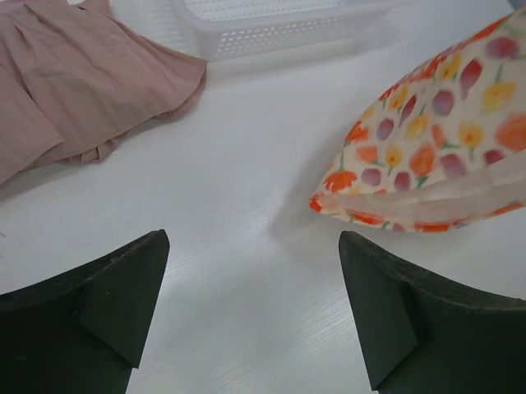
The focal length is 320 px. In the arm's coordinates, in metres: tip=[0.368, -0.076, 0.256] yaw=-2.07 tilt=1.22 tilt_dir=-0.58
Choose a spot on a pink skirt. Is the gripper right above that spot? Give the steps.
Pink skirt: pixel (75, 82)
Spot straight below the gripper: (215, 279)
Error right in the picture ≈ -0.153 m
Error up in the picture ≈ 0.181 m
Picture right, in the arm's axes = (cos(yaw), sin(yaw)) = (cos(-2.07), sin(-2.07)) = (-0.479, -0.878)
Picture up, in the arm's axes = (-sin(yaw), cos(yaw)) = (0.878, -0.479)
Move = error right × picture right + error up × picture up = -0.153 × (-0.479, -0.878) + 0.181 × (0.878, -0.479) = (0.232, 0.048) m
Target = tip + move = (0.368, -0.076) + (0.232, 0.048) = (0.600, -0.028) m
Length of the move = √(0.232² + 0.048²) = 0.237 m
Lined up (within 0.02 m)? 0.237 ≥ 0.02, so no
